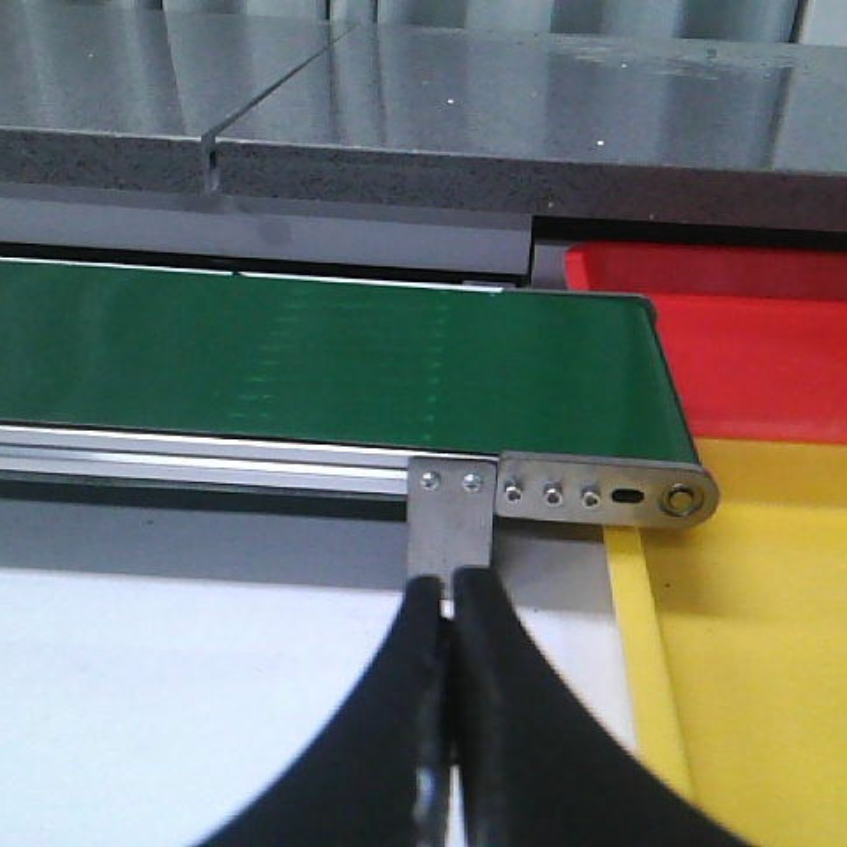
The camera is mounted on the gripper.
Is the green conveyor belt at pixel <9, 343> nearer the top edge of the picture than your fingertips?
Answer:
Yes.
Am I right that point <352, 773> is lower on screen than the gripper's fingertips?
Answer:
Yes.
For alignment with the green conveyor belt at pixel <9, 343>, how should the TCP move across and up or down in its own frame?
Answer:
To line the gripper up with the green conveyor belt at pixel <9, 343> in its own frame, it should move 20 cm to the left and 4 cm down.
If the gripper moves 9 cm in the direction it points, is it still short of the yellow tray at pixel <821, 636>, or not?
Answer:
yes
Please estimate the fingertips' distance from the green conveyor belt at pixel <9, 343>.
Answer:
The fingertips are 33 cm from the green conveyor belt at pixel <9, 343>.
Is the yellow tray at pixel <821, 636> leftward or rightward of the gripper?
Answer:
Looks like right.
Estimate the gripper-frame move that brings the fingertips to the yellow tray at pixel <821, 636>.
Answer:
The TCP reaches the yellow tray at pixel <821, 636> after a tool-frame translation of 14 cm to the right, 13 cm down and 19 cm forward.
